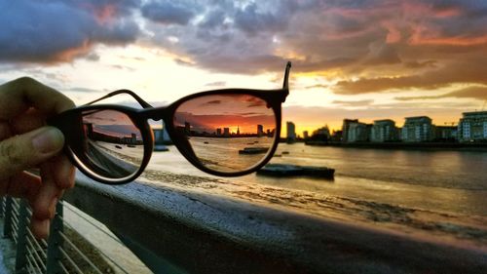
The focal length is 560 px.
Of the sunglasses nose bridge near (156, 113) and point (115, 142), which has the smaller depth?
the sunglasses nose bridge near (156, 113)
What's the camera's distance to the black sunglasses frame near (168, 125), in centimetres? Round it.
32 centimetres
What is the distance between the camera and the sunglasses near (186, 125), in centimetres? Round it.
34 centimetres
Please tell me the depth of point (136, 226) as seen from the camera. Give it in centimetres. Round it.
29 centimetres
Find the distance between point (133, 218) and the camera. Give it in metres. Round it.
0.29 metres
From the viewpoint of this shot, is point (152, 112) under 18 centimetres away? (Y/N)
N
